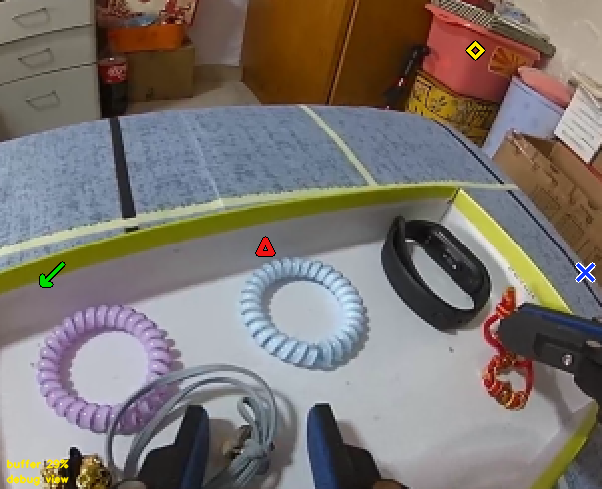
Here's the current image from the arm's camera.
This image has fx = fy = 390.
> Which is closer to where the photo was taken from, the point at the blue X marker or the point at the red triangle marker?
point at the red triangle marker
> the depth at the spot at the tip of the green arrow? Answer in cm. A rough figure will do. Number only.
12
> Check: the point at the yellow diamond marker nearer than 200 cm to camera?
Yes
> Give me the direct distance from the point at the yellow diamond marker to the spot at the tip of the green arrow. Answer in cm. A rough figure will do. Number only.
102
